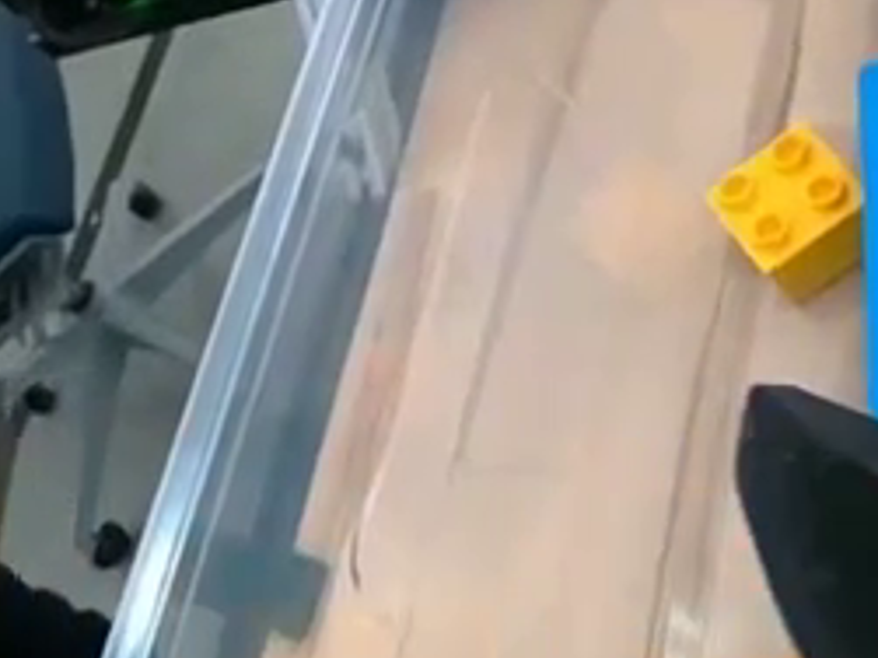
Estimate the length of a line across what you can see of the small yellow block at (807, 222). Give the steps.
Real size ~ 4.0 cm
Edges: (753, 150), (847, 276)
Apparent size = sqrt((847 - 753)**2 + (276 - 150)**2) = 157 px
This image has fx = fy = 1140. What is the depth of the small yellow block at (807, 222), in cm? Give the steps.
Distance = focal length * real size / apparent size = 1140 * 4.0 / 157 = 29.0 cm
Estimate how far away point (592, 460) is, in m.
0.320
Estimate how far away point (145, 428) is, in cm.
181.6
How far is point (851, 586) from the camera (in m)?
0.089
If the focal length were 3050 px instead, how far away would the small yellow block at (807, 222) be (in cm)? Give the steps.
Distance = focal length * real size / apparent size = 3050 * 4.0 / 157 = 77.7 cm
